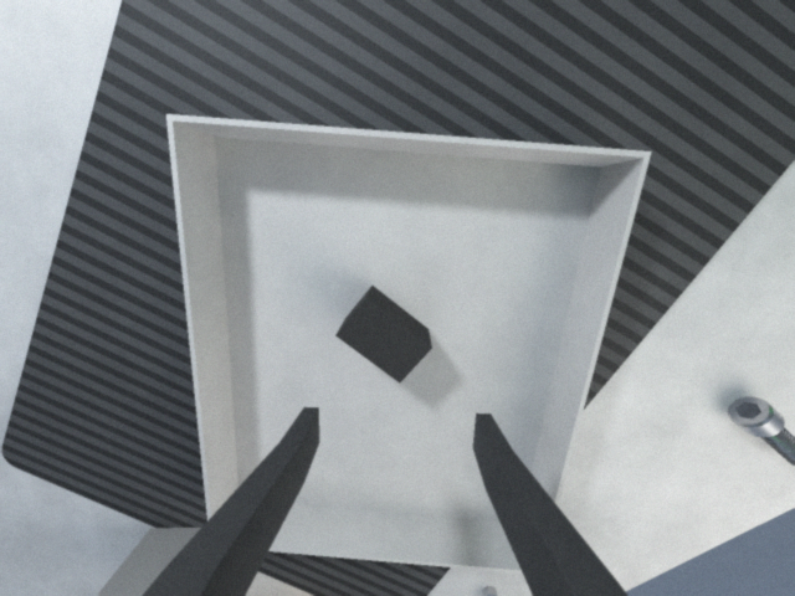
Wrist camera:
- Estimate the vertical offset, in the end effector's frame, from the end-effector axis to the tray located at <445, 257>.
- 2.5 inches up.
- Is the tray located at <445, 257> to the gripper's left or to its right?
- Right.
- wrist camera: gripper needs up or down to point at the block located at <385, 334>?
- Up.
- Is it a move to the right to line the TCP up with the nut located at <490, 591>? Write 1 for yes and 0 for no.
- 1
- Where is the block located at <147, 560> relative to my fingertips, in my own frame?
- 8.1 inches left; 7.3 inches down; 3.3 inches forward.
